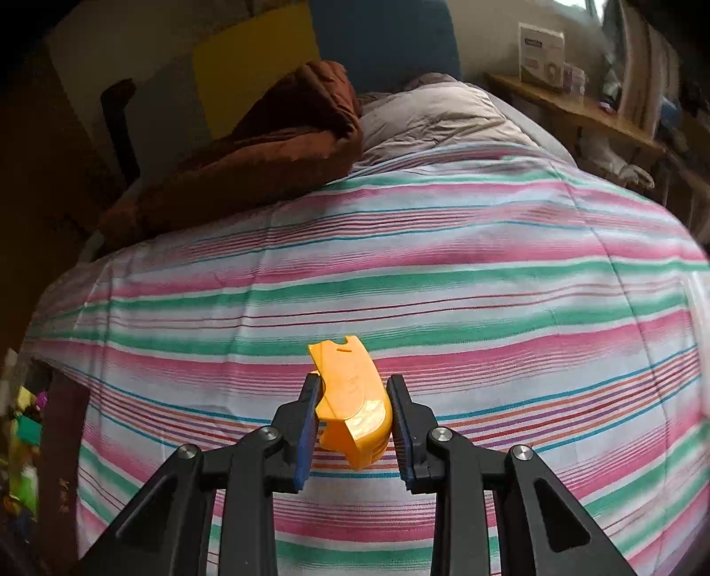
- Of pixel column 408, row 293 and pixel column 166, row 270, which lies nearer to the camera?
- Should be pixel column 408, row 293.
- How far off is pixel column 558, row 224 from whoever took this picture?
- The camera is 7.8 inches from pixel column 558, row 224.
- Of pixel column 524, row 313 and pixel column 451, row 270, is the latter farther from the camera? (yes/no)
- yes
